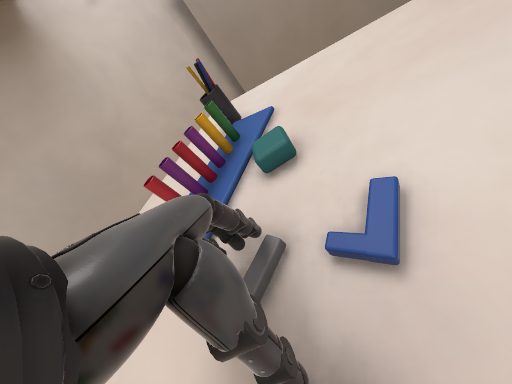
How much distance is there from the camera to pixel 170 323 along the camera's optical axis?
9.49 inches

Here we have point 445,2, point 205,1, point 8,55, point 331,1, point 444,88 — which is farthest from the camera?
point 205,1

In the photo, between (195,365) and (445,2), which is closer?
(195,365)

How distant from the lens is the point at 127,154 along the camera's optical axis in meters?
1.239

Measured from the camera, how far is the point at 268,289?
19.4 centimetres

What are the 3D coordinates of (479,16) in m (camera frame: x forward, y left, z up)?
(0.251, -0.283, 0.222)

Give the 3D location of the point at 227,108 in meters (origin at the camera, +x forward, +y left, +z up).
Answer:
(0.506, 0.073, 0.213)

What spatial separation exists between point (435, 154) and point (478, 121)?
0.145 feet

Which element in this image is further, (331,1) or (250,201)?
(331,1)

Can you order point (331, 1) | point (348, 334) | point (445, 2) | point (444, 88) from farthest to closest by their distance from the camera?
point (331, 1)
point (445, 2)
point (444, 88)
point (348, 334)

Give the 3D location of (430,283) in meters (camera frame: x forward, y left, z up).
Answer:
(0.130, -0.114, -0.060)

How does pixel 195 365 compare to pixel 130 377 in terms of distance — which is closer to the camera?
pixel 195 365

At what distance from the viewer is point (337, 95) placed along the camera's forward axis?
33.2 centimetres

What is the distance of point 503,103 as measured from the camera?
171 mm

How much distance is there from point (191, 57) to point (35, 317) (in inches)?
79.54

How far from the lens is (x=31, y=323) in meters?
0.038

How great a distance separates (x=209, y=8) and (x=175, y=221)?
1.909 meters

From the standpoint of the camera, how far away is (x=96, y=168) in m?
1.118

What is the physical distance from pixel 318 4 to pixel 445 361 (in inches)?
65.89

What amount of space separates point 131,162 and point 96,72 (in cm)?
53.4

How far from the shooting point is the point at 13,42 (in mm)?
920

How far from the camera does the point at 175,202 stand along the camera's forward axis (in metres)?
0.105
